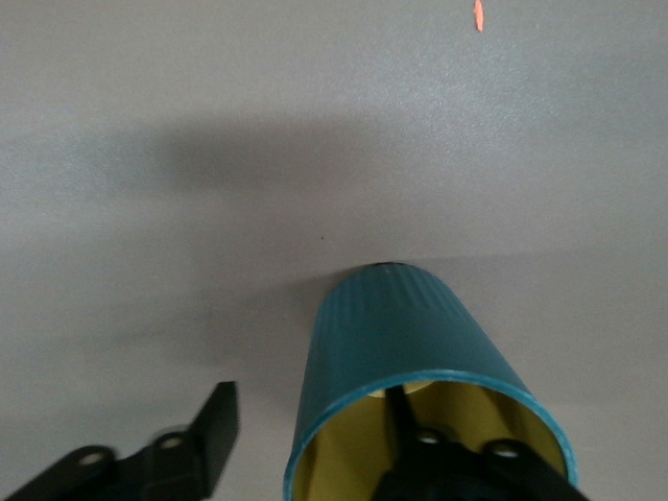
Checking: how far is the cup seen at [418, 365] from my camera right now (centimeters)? Approx. 10.5 centimeters
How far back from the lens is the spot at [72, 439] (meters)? Approx. 0.215 meters
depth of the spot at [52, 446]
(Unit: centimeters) Approx. 21.6 centimeters
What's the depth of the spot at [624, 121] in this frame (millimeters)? Approx. 165 millimeters
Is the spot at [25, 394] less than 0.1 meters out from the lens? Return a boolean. False
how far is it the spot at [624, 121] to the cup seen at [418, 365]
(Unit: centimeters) Approx. 14.2 centimeters
